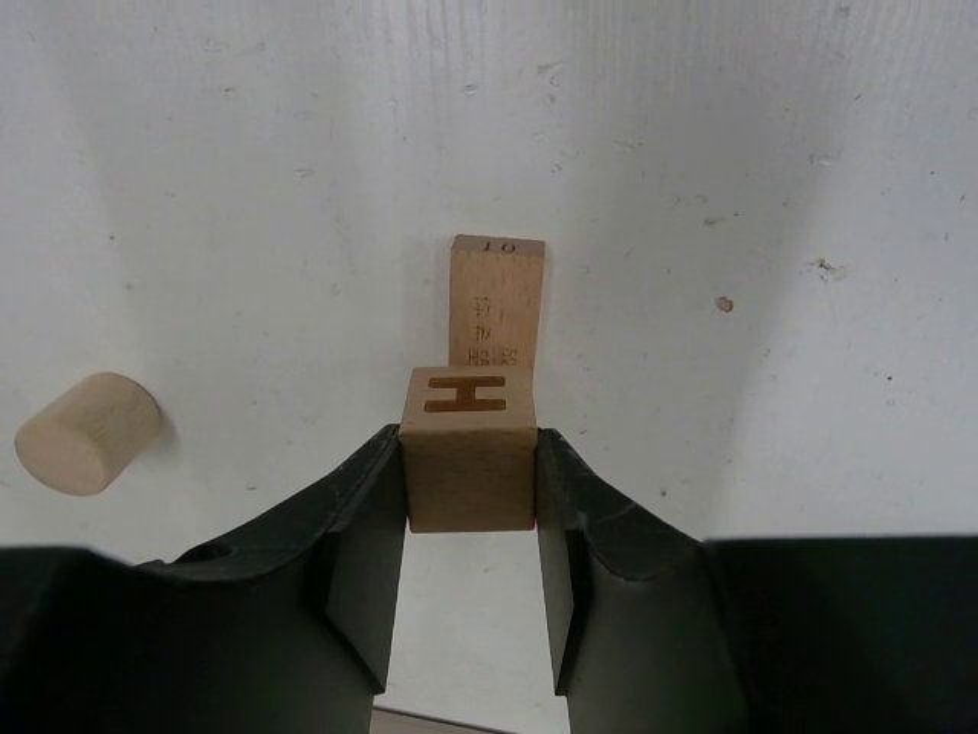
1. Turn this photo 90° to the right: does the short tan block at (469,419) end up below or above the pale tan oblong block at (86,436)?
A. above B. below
B.
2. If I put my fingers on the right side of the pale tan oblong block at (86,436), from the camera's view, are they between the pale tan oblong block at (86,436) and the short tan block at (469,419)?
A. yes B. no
A.
